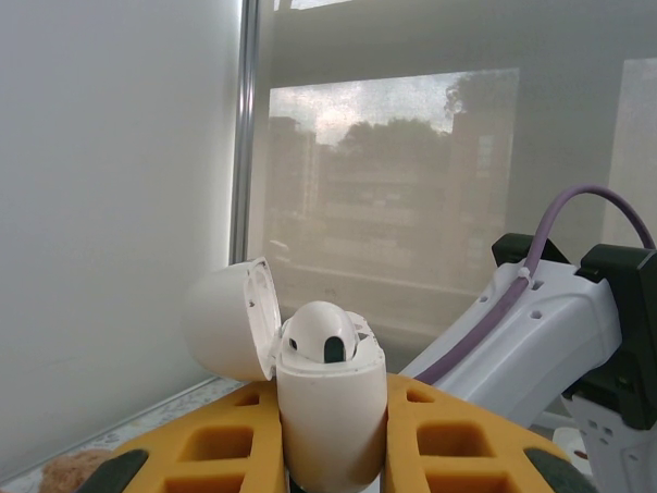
**Question:** How far is the white charging case at [331, 417] away from the spot at [416, 177]? Report lengths in millimetres. Format: JSON
**Answer:** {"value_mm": 828}

**Question:** Need depth of the white charging case at [331, 417] from the camera. Report lengths in millimetres. Format: JSON
**Answer:** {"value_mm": 70}

**Question:** Report the depth value at the spot at [152, 19]. Report lengths in millimetres. Format: JSON
**Answer:** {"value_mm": 771}

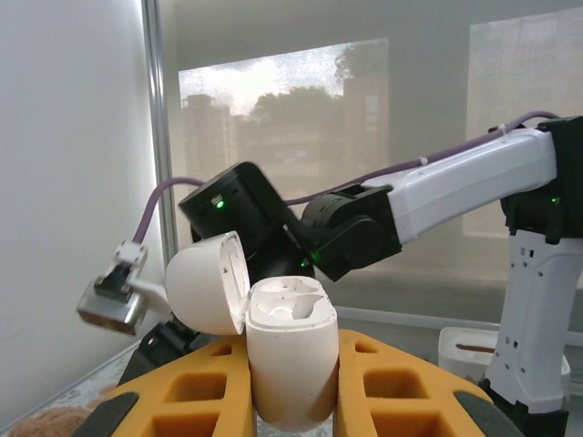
**Question:** How far is the spot at [430, 341] away from the case at [290, 360]? Report lengths in millimetres. Format: JSON
**Answer:** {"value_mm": 858}

**Question:** Need depth of the spot at [141, 106] from the camera. Report lengths in millimetres. Format: JSON
**Answer:** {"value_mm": 905}

**Question:** Report the depth value at the case at [290, 360]. Report lengths in millimetres. Format: JSON
**Answer:** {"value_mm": 69}

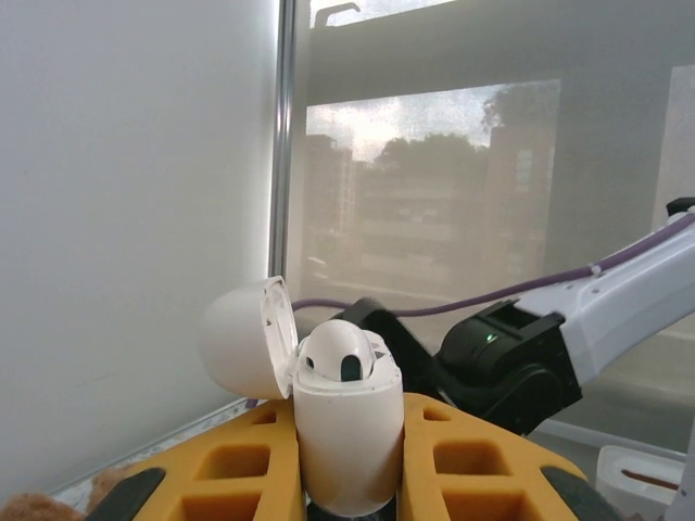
**Question:** How far is the spot at [379, 183] away from the white charging case at [348, 440]? Report lengths in millimetres. Format: JSON
**Answer:** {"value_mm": 887}

**Question:** Need depth of the white charging case at [348, 440] from the camera. Report lengths in millimetres. Format: JSON
**Answer:** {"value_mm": 70}

**Question:** Report the depth value at the spot at [618, 77]. Report lengths in millimetres. Format: JSON
**Answer:** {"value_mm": 704}

